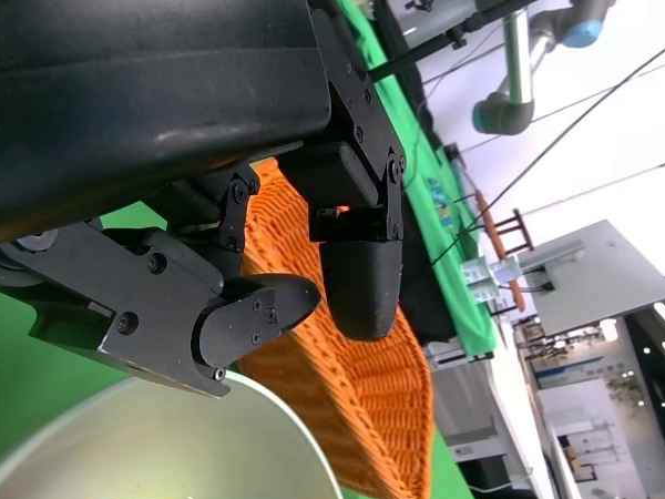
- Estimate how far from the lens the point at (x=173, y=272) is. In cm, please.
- 8.8 cm
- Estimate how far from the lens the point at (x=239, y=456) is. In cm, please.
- 22.0 cm
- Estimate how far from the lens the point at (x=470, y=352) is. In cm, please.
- 98.7 cm
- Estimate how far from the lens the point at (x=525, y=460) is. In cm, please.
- 114.4 cm
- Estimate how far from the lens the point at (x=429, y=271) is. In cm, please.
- 93.9 cm
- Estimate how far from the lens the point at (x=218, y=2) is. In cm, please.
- 6.2 cm
